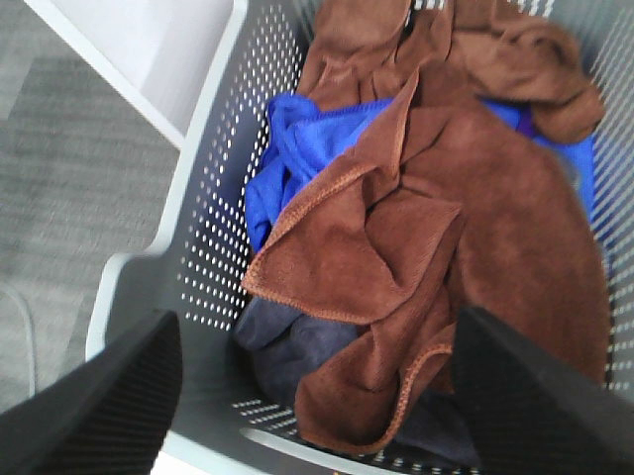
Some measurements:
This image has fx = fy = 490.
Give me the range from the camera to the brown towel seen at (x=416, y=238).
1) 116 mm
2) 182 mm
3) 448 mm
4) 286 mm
4

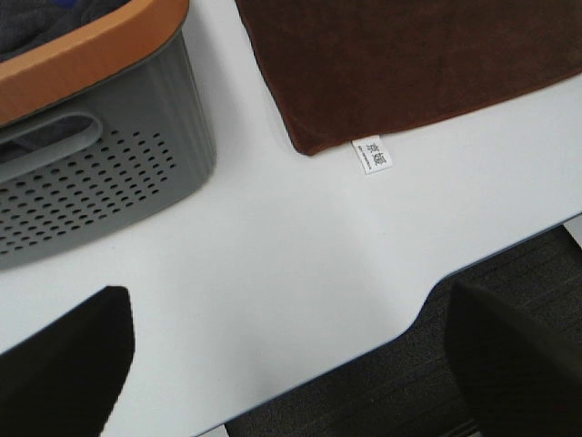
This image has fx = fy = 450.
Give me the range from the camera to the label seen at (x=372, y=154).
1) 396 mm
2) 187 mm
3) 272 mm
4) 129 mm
1

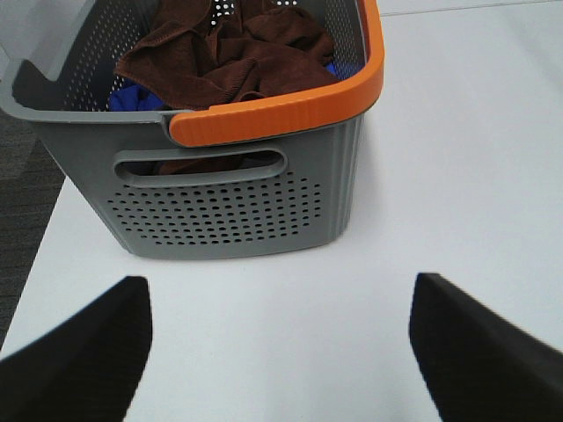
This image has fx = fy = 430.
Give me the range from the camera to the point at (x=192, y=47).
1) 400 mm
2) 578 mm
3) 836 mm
1

